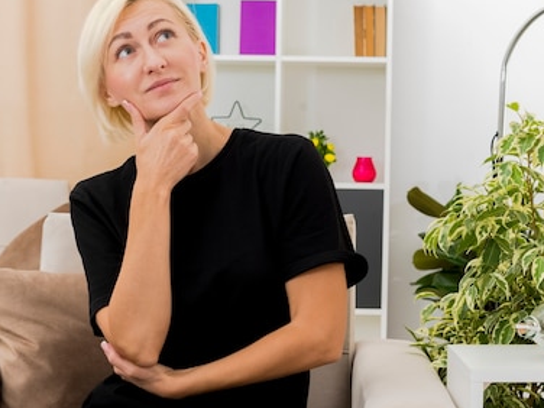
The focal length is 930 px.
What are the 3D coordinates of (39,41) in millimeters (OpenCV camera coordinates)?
(-928, -651, 3775)

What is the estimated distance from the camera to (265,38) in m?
3.53

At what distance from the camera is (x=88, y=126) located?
12.4 feet

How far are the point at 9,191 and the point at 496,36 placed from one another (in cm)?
196

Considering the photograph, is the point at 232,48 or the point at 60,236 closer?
the point at 60,236

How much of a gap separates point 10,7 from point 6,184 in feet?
2.47

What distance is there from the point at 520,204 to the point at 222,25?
2.10 meters

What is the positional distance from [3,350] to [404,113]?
7.78 ft

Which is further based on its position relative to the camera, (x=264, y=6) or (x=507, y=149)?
(x=264, y=6)

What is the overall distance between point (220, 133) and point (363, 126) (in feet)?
7.34

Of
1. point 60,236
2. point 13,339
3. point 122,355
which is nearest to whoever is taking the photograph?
point 122,355

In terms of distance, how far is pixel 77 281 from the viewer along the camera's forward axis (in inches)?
66.7

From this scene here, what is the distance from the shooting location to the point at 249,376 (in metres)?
1.35

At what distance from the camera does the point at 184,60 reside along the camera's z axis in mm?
1506

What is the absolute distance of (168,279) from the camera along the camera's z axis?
1.38m

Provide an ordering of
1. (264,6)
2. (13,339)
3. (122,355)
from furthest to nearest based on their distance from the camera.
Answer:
(264,6)
(13,339)
(122,355)

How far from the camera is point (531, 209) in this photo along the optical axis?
189 centimetres

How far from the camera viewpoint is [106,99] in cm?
160

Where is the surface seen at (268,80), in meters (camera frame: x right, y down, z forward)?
(-0.01, -0.49, 3.73)

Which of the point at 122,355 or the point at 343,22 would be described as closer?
the point at 122,355

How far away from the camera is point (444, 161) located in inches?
145

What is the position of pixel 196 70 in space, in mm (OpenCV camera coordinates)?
(-124, -219, 1534)

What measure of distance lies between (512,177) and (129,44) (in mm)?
810
